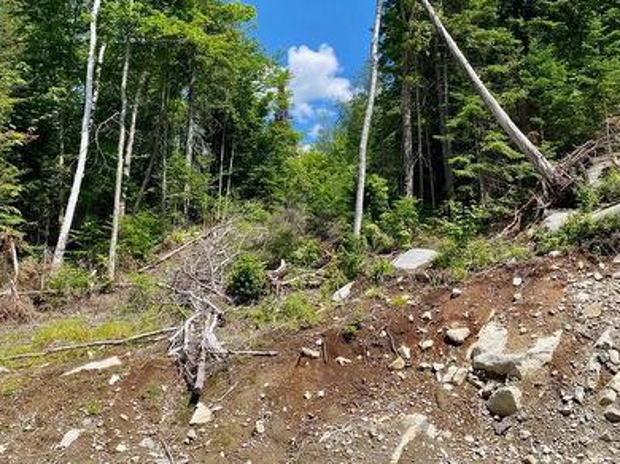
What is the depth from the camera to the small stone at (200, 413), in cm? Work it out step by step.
Edge pixels: (190, 418), (212, 418)
True span across the line of sight ≈ 23.9 cm
Apparent span = 212 − 190 = 22 px
Focal length ≈ 500 px
Distance = focal length × true span ÷ apparent span = 500 × 23.9 ÷ 22 = 543.2 cm
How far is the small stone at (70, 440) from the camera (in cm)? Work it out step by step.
Edge pixels: (57, 448), (80, 429)
True span across the line of sight ≈ 30.3 cm
Apparent span = √((80 − 57)² + (448 − 429)²) = 30 px
Distance = focal length × true span ÷ apparent span = 500 × 30.3 ÷ 30 = 505.0 cm
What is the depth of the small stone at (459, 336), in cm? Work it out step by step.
Edge pixels: (444, 334), (470, 334)
True span across the line of sight ≈ 29.6 cm
Apparent span = 470 − 444 = 26 px
Distance = focal length × true span ÷ apparent span = 500 × 29.6 ÷ 26 = 569.2 cm
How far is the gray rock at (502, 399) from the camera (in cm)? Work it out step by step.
Edge pixels: (486, 404), (522, 404)
True span across the line of sight ≈ 35.0 cm
Apparent span = 522 − 486 = 36 px
Distance = focal length × true span ÷ apparent span = 500 × 35.0 ÷ 36 = 486.1 cm
